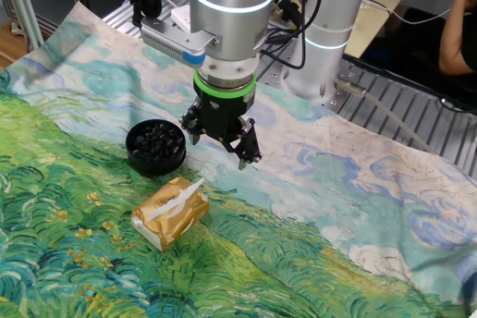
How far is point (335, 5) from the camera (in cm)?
93.0
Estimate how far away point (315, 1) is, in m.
0.955
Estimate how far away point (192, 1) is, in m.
0.502
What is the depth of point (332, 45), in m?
1.013
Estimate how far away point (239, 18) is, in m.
0.481
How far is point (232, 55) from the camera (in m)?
0.513
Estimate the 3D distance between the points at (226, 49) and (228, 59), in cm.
1.5
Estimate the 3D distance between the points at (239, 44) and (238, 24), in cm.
2.5
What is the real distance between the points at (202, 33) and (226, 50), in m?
0.034
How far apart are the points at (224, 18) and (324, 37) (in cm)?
58.2
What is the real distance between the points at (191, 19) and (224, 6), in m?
0.065
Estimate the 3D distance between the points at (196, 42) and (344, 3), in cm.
53.0
